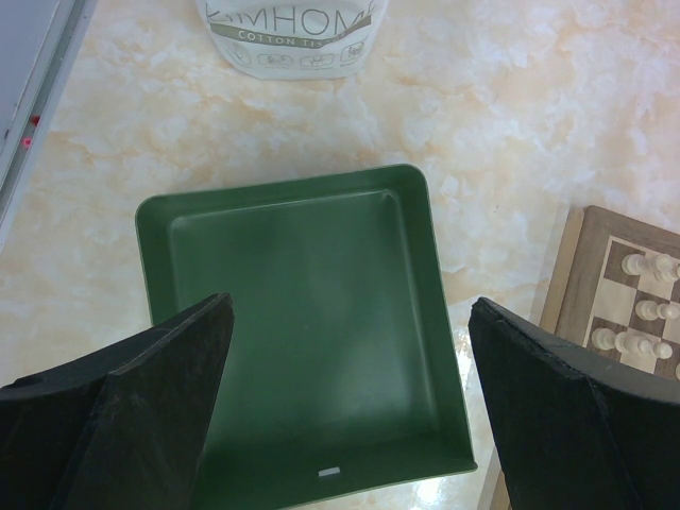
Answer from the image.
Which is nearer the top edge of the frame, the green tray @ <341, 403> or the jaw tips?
The jaw tips.
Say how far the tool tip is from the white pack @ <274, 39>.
20.0 cm.
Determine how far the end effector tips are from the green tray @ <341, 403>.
18.2 cm.
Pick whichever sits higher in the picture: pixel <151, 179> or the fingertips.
Pixel <151, 179>.
